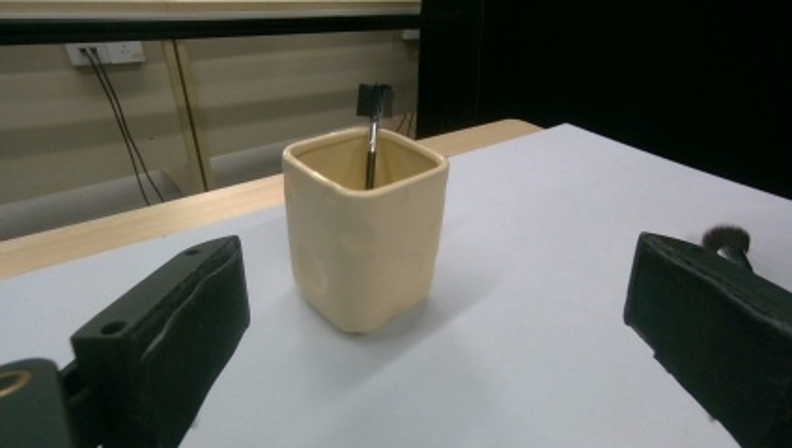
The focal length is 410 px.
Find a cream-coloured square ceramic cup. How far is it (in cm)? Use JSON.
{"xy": [365, 232], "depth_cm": 21.3}
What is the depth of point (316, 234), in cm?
23.1
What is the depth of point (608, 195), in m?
0.458
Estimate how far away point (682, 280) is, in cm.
7.6
